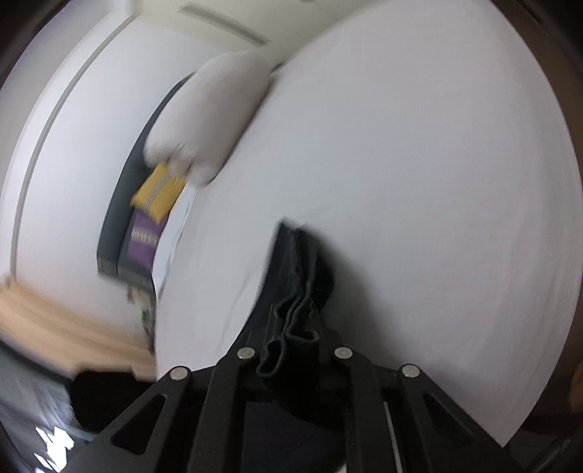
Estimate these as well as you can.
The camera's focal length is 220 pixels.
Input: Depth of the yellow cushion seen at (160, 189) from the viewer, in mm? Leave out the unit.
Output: 1366
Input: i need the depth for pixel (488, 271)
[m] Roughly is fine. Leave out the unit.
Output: 0.10
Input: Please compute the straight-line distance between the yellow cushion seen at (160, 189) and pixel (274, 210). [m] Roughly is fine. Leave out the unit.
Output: 1.41
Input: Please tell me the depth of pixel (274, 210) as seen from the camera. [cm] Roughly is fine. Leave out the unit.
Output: 36
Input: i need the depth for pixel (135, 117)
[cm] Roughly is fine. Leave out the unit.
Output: 127
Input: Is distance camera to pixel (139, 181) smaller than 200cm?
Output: yes
